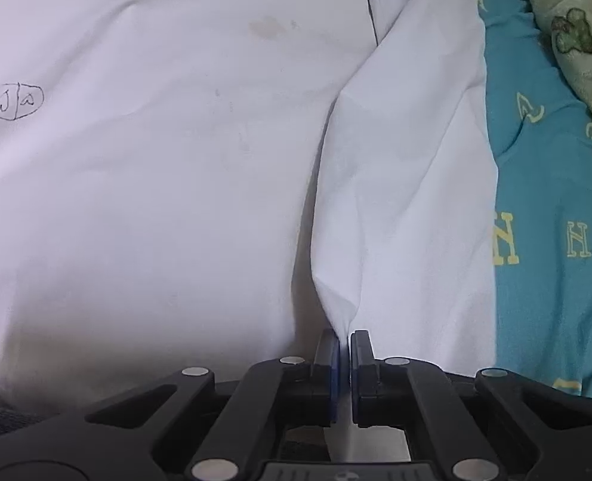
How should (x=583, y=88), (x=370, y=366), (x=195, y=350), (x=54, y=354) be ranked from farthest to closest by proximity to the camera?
(x=583, y=88) > (x=195, y=350) > (x=54, y=354) > (x=370, y=366)

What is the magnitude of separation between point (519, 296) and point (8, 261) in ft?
1.087

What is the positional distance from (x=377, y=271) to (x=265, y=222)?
0.058m

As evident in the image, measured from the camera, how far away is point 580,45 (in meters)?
0.500

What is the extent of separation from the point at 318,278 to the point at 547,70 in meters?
0.541

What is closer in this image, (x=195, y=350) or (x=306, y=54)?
(x=195, y=350)

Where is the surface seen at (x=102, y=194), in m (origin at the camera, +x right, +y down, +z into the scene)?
(-0.084, -0.019, 0.179)

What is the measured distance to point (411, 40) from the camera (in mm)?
310

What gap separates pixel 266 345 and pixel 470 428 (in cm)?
13.0

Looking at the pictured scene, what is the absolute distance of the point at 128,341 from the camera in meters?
0.168

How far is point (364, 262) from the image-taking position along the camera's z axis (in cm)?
20.9

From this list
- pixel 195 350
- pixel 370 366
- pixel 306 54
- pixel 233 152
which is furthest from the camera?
pixel 306 54

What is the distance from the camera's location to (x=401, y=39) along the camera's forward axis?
0.304 m

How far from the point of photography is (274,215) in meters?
0.215

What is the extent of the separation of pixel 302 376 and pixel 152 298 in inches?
3.64

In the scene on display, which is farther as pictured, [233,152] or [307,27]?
[307,27]

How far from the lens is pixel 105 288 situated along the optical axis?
170 millimetres

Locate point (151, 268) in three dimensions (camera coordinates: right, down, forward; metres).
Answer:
(-0.061, 0.012, 0.181)

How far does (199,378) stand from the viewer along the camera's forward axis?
0.095 meters

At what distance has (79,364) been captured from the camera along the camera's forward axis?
156mm

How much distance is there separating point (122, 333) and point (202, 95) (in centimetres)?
12.3

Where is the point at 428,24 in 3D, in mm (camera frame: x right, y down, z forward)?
(108, -184, 334)

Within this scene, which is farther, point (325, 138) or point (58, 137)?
point (325, 138)
